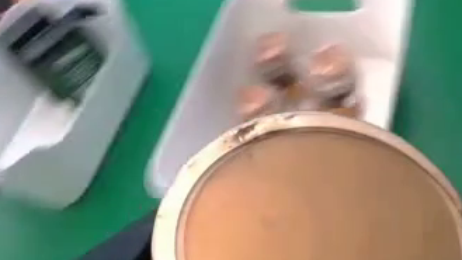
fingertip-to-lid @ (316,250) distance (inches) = 1.2
